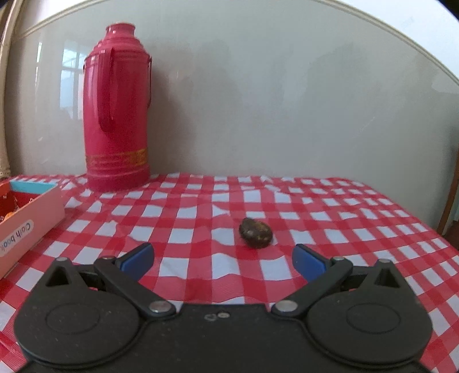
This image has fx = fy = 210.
Question: Which side of the dark wrinkled fruit at (257, 233), left or right, should a spoon go if it must sit between the dark wrinkled fruit at (257, 233) and the tall red plastic thermos flask in the picture?
Answer: Left

Question: Looking from the camera, where would a wedge on the dark wrinkled fruit at (257, 233) stop it from drifting sideways into the tall red plastic thermos flask, right or left?
Answer: Left

